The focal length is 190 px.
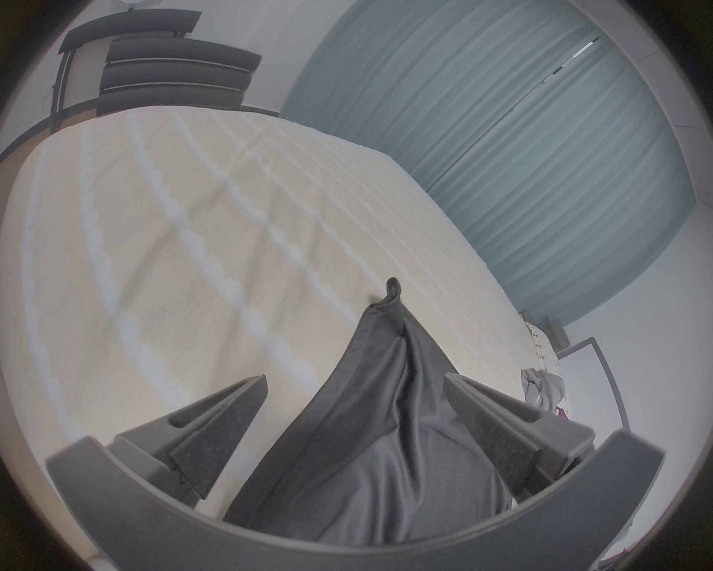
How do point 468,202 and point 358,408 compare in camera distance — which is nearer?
point 358,408

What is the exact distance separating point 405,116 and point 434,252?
1.31m

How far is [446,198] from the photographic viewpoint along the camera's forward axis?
1259 millimetres

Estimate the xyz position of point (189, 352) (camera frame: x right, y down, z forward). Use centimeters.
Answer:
(-10.4, 4.2, 9.3)

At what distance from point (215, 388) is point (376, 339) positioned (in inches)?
5.67

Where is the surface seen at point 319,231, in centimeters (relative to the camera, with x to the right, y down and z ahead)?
(-4.4, -6.6, 23.0)

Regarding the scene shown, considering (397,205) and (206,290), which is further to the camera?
(397,205)

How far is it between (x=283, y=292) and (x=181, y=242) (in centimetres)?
9.6

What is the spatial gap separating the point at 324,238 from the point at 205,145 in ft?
0.73

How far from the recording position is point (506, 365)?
41.2 cm

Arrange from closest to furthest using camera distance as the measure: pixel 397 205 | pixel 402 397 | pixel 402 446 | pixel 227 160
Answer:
pixel 402 446
pixel 402 397
pixel 227 160
pixel 397 205

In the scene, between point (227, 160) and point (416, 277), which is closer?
point (227, 160)

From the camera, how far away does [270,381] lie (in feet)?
0.38

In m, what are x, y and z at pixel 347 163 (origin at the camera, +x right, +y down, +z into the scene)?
(-0.022, -0.327, 0.465)

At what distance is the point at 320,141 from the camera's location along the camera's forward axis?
1.506 feet

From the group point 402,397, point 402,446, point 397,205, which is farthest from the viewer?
point 397,205

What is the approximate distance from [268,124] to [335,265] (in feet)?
1.32

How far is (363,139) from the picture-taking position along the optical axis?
1.32m

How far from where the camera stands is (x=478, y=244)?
4.241 feet

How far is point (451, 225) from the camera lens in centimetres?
96.9

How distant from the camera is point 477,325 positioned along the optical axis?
397 mm

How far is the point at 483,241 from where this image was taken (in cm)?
126.4

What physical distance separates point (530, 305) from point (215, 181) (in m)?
1.98
